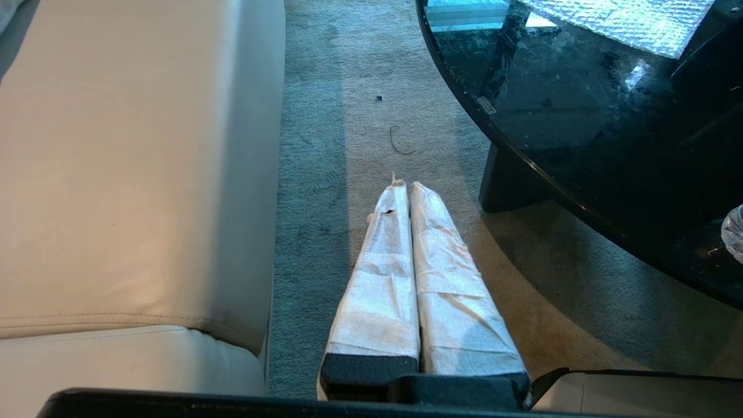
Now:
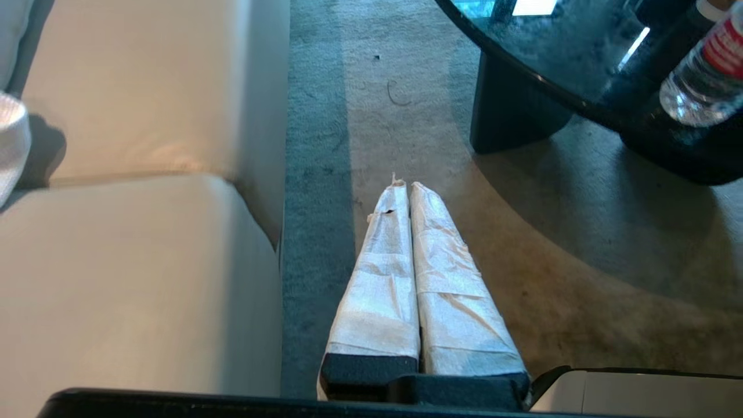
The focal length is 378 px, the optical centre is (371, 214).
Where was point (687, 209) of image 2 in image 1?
hidden
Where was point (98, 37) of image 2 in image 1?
[47, 134]
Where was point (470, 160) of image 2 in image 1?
[478, 220]
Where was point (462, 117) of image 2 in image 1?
[470, 169]
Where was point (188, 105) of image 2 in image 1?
[149, 227]
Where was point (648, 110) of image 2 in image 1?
[706, 246]
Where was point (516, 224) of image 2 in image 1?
[528, 297]
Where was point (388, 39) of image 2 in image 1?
[391, 78]
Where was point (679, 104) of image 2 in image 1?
out of view
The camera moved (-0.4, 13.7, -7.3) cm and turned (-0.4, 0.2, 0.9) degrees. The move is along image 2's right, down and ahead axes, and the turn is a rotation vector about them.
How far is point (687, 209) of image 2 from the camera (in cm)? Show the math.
Match in image 1: hidden, so can't triangulate
Depth ≈ 87.1 cm
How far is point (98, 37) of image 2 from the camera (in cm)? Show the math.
Match in image 1: (47, 134)
Lens distortion: small
With the camera's turn undone = (47, 134) rotated by (0.4, -0.2, -0.9) degrees = (43, 136)
Shift in y = 136 - 37 = 99 px
Pixels from centre = 136 - 214 = -78 px
Depth = (focal length * move down - pixels from centre * move ahead) / shift = (378 * 13.7 - (-78) * (-7.3)) / 99 = (5178.6 - 569.4) / 99 = 4609.2 / 99 = 46.6 cm
